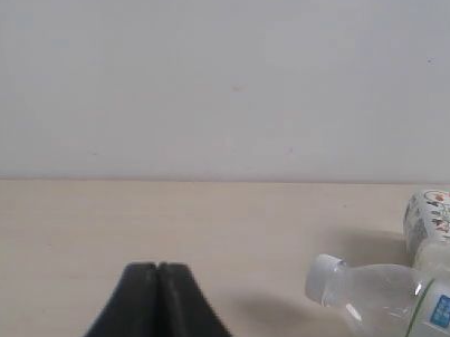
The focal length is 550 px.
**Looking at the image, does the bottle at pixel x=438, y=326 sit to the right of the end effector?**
yes

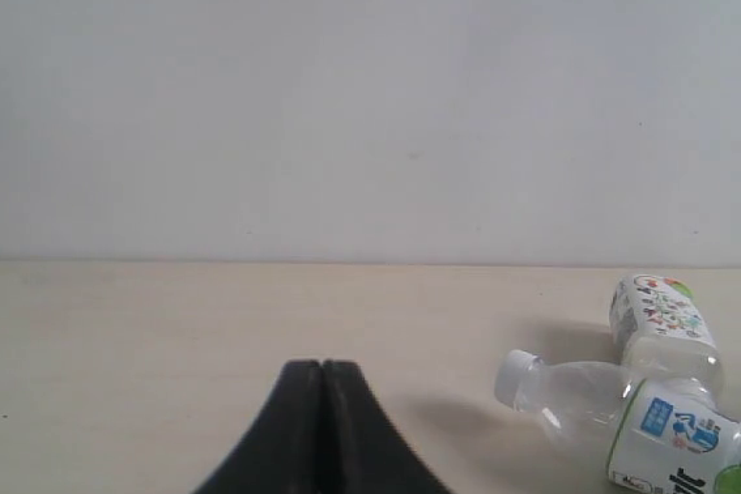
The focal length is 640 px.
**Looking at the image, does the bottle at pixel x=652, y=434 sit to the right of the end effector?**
yes

